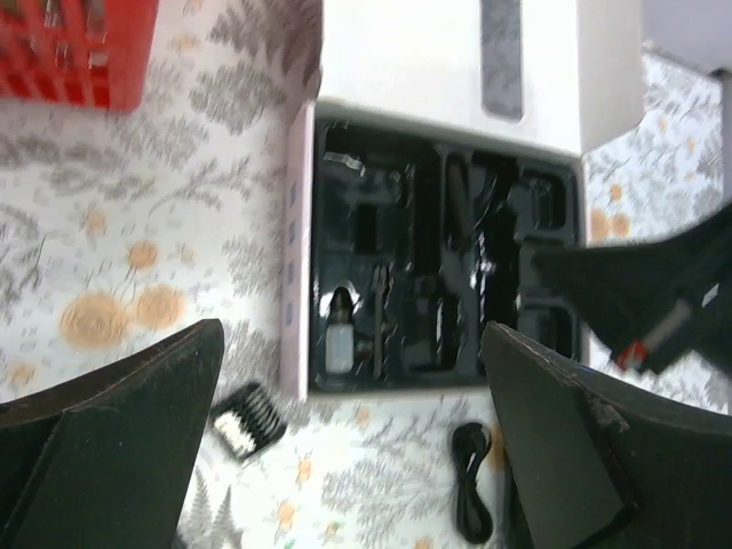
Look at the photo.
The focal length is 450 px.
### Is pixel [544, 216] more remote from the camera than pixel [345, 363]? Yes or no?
Yes

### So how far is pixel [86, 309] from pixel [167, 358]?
23.7 centimeters

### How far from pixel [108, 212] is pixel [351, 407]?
23.6 centimeters

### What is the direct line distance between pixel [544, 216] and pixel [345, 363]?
23.9 centimeters

